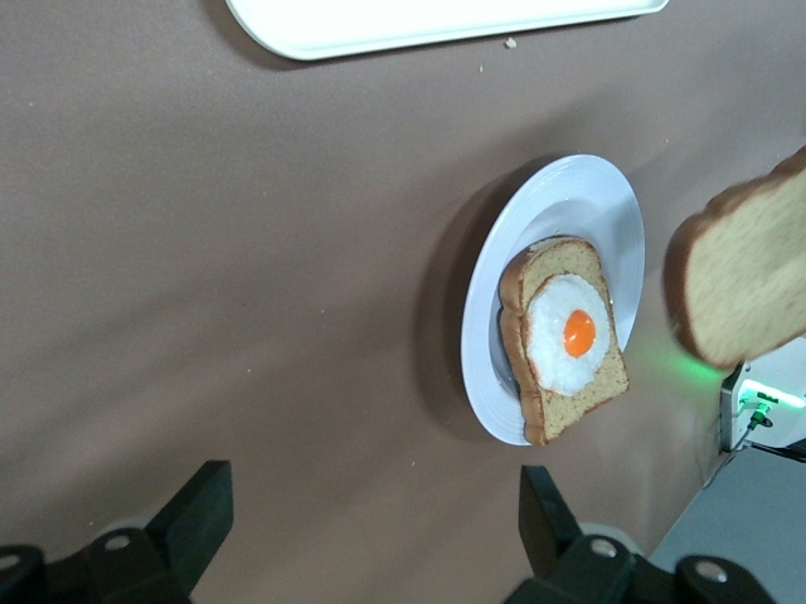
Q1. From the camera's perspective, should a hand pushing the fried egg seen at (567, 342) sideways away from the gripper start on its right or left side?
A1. left

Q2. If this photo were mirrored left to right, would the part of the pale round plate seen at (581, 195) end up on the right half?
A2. no

